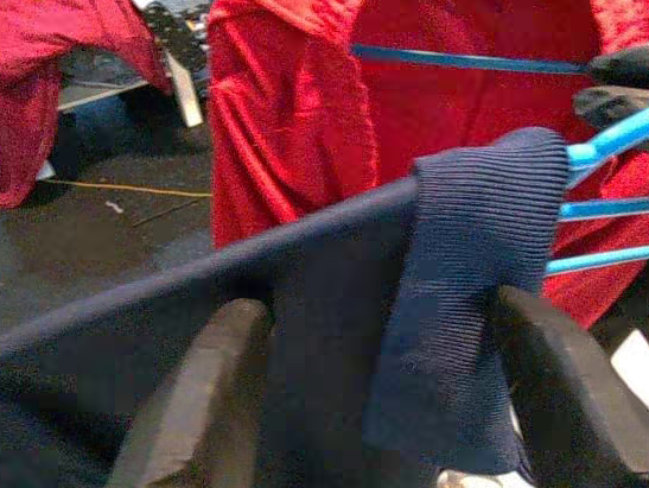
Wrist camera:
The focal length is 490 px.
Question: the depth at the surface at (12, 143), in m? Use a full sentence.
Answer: Along the camera's viewing axis, the surface at (12, 143) is 1.105 metres out.

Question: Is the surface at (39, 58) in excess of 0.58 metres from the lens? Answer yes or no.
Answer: Yes.

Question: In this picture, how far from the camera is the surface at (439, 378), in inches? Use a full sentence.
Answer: Along the camera's viewing axis, the surface at (439, 378) is 4.3 inches out.

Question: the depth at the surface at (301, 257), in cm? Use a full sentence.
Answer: The surface at (301, 257) is at a depth of 10.2 centimetres.

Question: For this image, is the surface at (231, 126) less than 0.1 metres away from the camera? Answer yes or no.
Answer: No.

